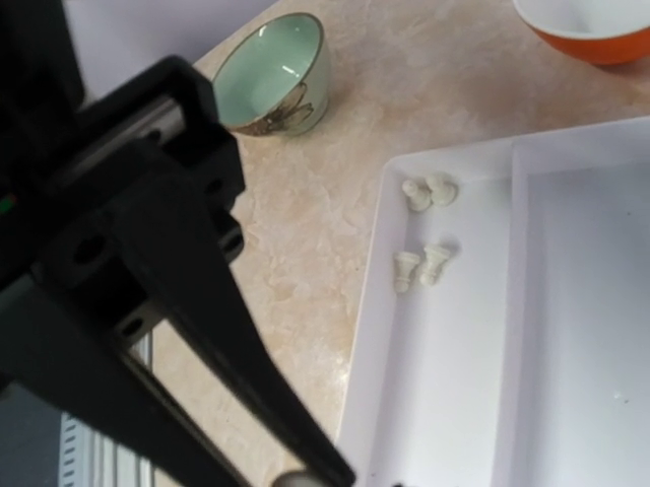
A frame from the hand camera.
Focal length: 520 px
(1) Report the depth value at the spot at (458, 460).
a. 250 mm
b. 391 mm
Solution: a. 250 mm
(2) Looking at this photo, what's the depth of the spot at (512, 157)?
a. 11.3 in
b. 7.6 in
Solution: a. 11.3 in
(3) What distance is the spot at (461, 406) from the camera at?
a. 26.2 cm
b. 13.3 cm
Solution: a. 26.2 cm
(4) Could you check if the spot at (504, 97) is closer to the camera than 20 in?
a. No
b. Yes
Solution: b. Yes
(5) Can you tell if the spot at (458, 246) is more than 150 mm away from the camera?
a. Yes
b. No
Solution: a. Yes
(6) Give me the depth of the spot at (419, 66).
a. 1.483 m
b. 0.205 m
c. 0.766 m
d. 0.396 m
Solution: d. 0.396 m
